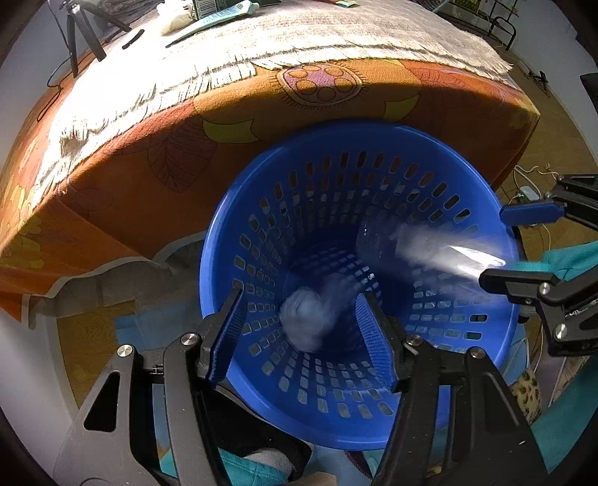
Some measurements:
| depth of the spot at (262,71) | 12 centimeters |
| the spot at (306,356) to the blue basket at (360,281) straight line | 15 centimeters |
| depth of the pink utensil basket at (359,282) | not in view |
